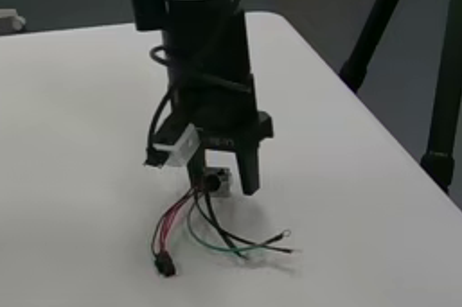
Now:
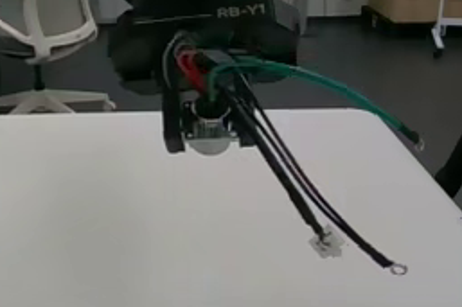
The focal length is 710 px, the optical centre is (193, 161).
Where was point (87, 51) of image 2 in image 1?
out of view
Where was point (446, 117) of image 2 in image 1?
[353, 7]
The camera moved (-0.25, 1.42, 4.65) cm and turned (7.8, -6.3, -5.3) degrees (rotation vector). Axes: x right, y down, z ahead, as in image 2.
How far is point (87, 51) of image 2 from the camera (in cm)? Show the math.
In image 1: out of view, so can't triangulate
Estimated depth ≈ 466.1 cm
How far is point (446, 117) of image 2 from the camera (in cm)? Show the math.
In image 1: (353, 7)
Lens distortion: small
Corrected for the turn = (353, 7) rotated by (-7.8, 6.3, 5.3) degrees = (443, 122)
Parallax in y = 122 - 117 = 5 px, too small to triangulate
Estimated depth ≈ 345.9 cm
